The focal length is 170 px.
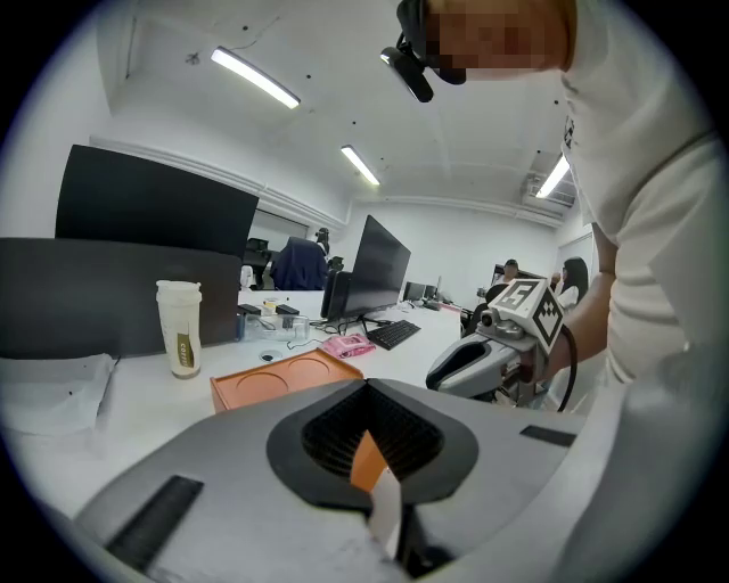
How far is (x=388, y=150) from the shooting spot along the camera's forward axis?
2784 mm

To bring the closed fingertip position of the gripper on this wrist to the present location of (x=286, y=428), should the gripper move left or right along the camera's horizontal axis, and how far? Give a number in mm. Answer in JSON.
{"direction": "left", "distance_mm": 35}

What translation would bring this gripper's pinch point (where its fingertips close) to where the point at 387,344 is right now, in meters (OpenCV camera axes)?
(0.085, 0.156, 0.562)

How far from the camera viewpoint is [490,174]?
2.542m

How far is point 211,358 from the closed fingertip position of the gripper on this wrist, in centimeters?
46.8

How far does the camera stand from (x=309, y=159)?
3.085 meters

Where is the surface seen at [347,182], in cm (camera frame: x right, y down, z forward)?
(-43.6, -289.7, 410.4)

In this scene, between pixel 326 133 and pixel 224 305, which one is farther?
pixel 326 133

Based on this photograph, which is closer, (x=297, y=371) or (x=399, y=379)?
(x=297, y=371)

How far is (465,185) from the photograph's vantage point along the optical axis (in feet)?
10.081

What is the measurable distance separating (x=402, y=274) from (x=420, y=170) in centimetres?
336.4

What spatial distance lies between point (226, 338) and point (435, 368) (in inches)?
20.66

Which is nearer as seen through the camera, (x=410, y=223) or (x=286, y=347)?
(x=286, y=347)

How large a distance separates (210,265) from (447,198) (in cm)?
397.2

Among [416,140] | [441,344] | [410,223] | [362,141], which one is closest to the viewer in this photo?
[441,344]

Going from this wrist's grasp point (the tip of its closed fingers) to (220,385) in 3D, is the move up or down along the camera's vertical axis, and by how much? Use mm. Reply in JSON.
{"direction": "down", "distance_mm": 92}

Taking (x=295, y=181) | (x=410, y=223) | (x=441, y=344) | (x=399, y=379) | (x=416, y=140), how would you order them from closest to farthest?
(x=399, y=379)
(x=441, y=344)
(x=416, y=140)
(x=295, y=181)
(x=410, y=223)

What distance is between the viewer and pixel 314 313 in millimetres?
898

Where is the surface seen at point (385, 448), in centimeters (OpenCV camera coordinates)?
(1.2, 8.7, 7.7)

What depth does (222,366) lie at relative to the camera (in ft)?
1.077

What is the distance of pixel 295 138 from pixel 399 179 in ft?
7.992

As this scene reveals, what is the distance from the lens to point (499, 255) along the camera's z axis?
117.55 inches

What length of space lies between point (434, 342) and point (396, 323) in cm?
23.0

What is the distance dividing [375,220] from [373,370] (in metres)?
0.505

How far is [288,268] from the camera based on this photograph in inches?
51.72

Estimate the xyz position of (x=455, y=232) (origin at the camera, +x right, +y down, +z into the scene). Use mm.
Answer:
(1940, -1280, 3358)

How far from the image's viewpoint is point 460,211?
129.55 inches
